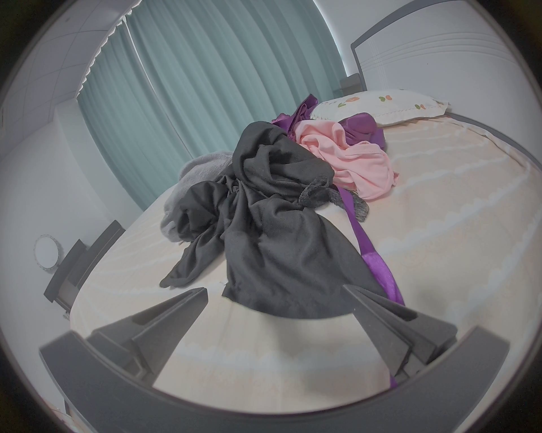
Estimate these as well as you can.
Query: How far into the scene is the point at <349, 101>, counting from the camera (inches)?
Result: 14.4 inches
Query: Give me the direct distance from the point at <349, 101> to the point at <240, 118>. (Unit: inches)
Result: 44.1 inches
Query: What is the depth value of the point at <242, 227> (inches)?
Result: 6.9 inches
Query: Where along the depth axis is the point at <284, 90>, counting from the camera (inches)?
Result: 39.5 inches
